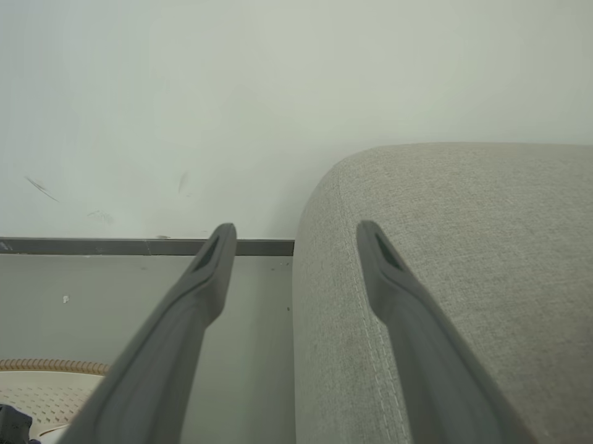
How far back from the lens is point <397, 189>, in cm? -> 25.1
Does point <142, 74> fall at a range of less than 29 cm from the camera? (Y/N) -> N
Which one is less deep in the scene, point <494, 138> or point <208, 259>? -> point <208, 259>
Need the camera-distance difference: point <2, 140> minus point <403, 346>. Give it in cm. -> 36.4
How far does point <190, 333> lie from the point of view of this shot, in cm? -> 7.3
